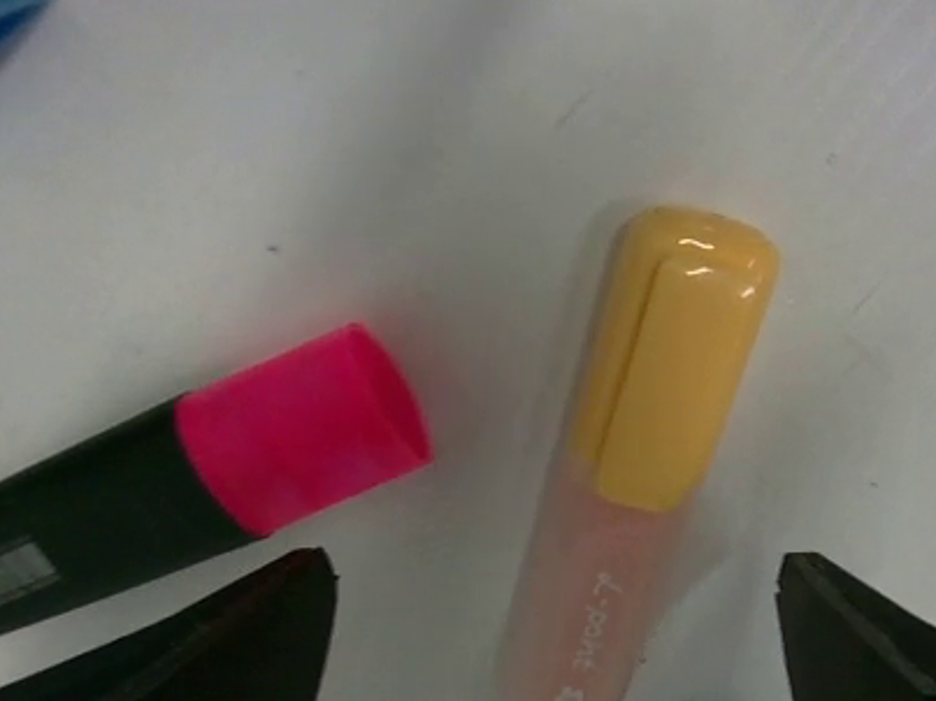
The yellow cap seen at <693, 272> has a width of 2 centimetres.
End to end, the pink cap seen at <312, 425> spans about 4 centimetres.
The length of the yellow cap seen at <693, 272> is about 5 centimetres.
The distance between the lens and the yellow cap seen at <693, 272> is 13 centimetres.
